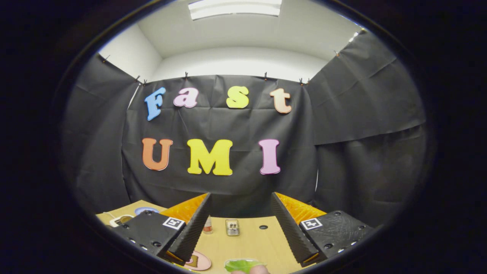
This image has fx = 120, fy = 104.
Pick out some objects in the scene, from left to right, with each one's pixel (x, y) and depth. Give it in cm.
orange letter: [148, 143], 83.5 cm
blue letter: [155, 100], 92.0 cm
pink letter: [188, 97], 98.8 cm
yellow letter: [219, 155], 92.9 cm
small metal box: [232, 225], 50.8 cm
yellow letter: [237, 98], 103.8 cm
pink letter: [270, 166], 94.1 cm
orange letter: [279, 95], 106.7 cm

